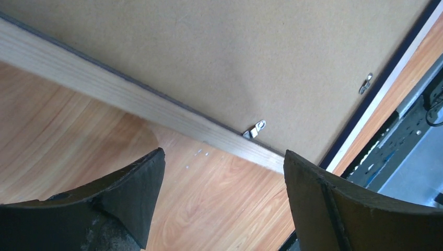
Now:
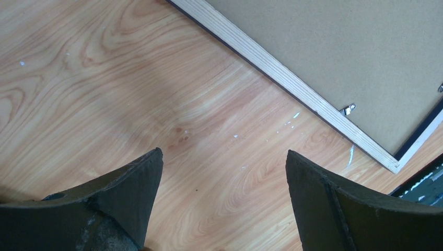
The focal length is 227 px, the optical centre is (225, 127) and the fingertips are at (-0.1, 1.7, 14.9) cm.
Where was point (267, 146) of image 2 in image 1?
[180, 186]
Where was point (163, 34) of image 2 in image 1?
out of view
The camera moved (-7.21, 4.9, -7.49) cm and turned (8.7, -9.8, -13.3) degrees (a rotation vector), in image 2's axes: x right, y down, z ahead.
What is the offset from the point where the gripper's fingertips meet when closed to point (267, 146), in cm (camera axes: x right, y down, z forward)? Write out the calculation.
Match in image 1: (180, 186)
Lens distortion: small
Corrected for the turn = (180, 186) rotated by (-8.7, 9.8, 13.3) degrees = (201, 214)
Disparity in y = 214 − 146 = 68 px
Pixels from centre = 214 − 127 = 87 px
Depth = (focal length × move down − pixels from centre × move ahead) ÷ disparity = (227 × 4.9 − 87 × (-7.49)) ÷ 68 = (1112.3 − (-651.63)) ÷ 68 = 1763.93 ÷ 68 = 25.9 cm
Right of the camera = (x − centre x) × depth ÷ focal length = (267 − 225) × 25.9 ÷ 227 = 4.8 cm
Down from the camera = (y − centre y) × depth ÷ focal length = (146 − 127) × 25.9 ÷ 227 = 2.2 cm
Offset = (right, down, depth) − fingertips = (4.8, 2.2, 25.9) − (-0.1, 1.7, 14.9) = (4.9, 0.5, 11.0) cm
Between the fingers? no
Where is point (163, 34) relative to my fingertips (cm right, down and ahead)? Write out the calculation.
Match in image 1: out of view, so can't triangulate
Depth by eye ≈ 18.4 cm
Right of the camera = (x − centre x) × depth ÷ focal length = (163 − 225) × 18.4 ÷ 227 = -5.0 cm
Down from the camera = (y − centre y) × depth ÷ focal length = (34 − 127) × 18.4 ÷ 227 = -7.5 cm
Offset = (right, down, depth) − fingertips = (-5.0, -7.5, 18.4) − (-0.1, 1.7, 14.9) = (-4.9, -9.2, 3.5) cm
Between the fingers? no
